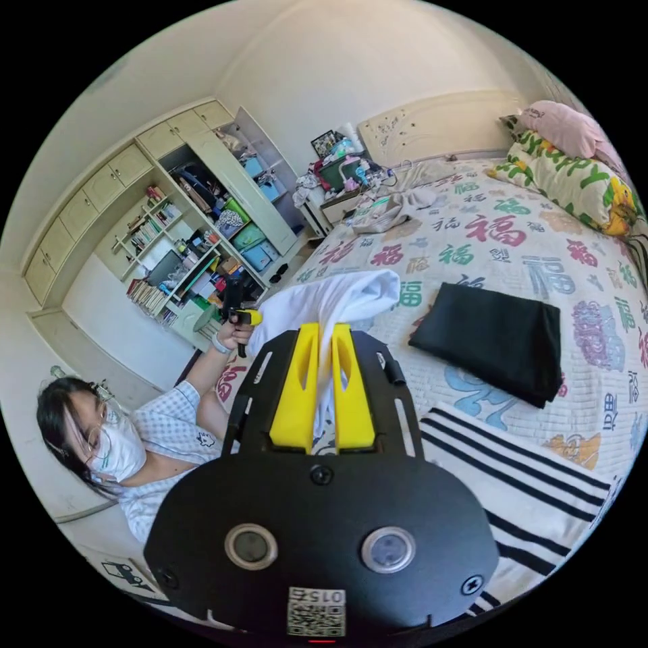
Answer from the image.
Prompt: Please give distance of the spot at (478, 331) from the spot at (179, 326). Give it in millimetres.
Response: 2738 mm.

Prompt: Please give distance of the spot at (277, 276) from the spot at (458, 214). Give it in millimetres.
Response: 2427 mm.

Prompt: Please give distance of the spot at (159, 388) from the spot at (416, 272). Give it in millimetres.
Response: 3673 mm.

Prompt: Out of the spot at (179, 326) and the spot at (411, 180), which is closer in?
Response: The spot at (411, 180).

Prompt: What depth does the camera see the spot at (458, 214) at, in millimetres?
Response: 611 mm.

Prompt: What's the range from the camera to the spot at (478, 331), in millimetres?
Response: 309 mm.

